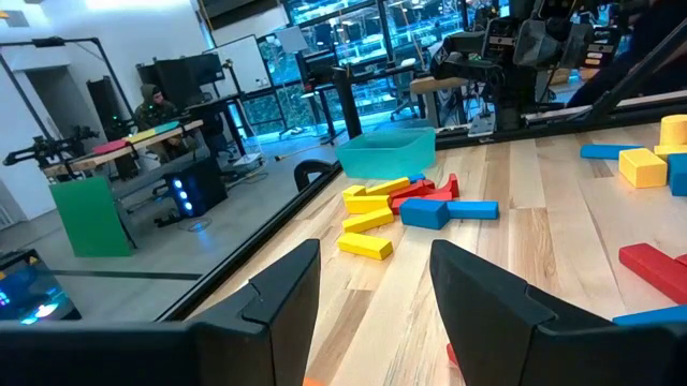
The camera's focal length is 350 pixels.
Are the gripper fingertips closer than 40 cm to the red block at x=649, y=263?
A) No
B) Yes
B
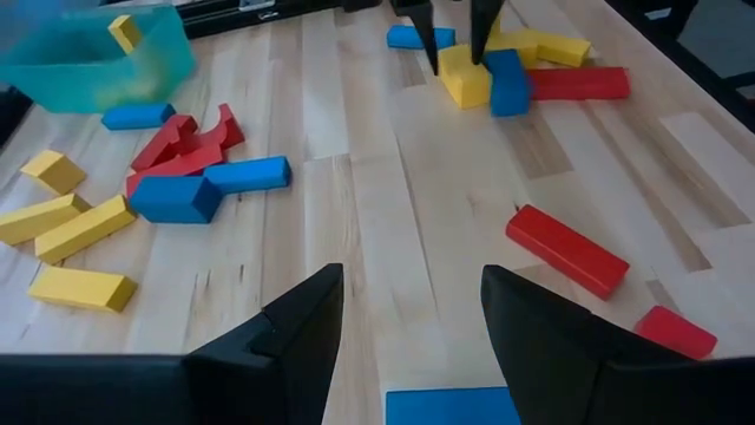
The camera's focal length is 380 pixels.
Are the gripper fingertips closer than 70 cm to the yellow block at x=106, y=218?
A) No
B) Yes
B
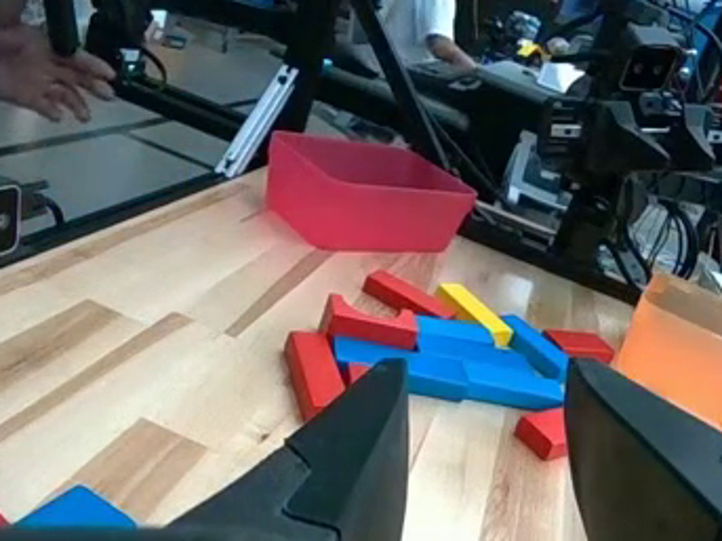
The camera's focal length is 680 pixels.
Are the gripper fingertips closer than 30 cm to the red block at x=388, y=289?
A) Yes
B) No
B
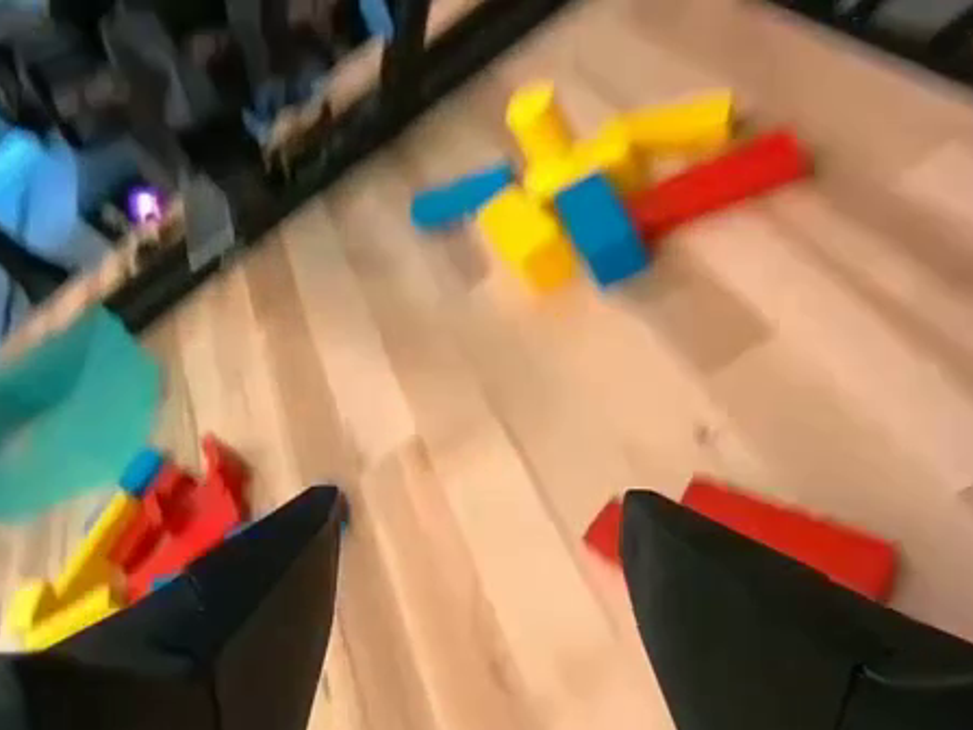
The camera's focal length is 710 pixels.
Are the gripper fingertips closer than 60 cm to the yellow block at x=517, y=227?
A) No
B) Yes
B
